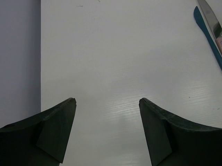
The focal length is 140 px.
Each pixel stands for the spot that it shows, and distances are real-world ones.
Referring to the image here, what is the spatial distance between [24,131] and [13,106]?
28.9cm

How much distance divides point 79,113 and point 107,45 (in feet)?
0.553

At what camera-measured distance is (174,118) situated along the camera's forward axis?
3.40 inches

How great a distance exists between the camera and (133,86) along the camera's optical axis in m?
0.281

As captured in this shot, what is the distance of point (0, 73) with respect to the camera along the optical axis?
0.282m

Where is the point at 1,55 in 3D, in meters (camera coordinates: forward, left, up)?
(0.291, 0.240, 0.064)

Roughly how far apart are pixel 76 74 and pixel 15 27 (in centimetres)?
20.5

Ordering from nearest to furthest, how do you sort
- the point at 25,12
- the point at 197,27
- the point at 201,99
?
the point at 201,99 < the point at 197,27 < the point at 25,12

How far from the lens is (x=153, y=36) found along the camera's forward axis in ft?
0.977

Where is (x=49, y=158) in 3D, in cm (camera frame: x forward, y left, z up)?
(9.1, 4.2, -5.0)

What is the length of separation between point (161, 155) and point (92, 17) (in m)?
0.358

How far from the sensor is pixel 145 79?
0.915ft

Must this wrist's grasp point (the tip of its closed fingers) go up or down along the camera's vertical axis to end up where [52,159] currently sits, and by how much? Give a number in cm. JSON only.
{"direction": "down", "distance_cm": 3.7}

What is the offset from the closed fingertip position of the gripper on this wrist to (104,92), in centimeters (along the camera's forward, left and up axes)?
(14.4, 1.0, -0.1)

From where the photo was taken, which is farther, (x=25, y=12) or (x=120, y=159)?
(x=25, y=12)

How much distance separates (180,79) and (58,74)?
0.907 feet

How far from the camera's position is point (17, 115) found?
11.80 inches

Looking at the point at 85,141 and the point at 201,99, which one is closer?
the point at 201,99

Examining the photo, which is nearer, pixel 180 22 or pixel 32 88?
pixel 180 22

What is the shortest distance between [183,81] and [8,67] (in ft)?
1.231

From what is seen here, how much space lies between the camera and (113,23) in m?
0.332

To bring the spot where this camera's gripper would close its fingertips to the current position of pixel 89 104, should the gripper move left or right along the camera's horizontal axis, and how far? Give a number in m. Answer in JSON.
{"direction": "left", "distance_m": 0.044}

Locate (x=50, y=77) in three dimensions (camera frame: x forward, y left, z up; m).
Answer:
(0.339, 0.154, 0.019)

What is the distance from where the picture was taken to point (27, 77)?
1.144ft

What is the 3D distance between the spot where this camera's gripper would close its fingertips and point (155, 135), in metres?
0.068

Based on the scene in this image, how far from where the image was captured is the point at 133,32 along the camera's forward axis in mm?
313

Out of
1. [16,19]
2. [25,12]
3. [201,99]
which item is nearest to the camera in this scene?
[201,99]
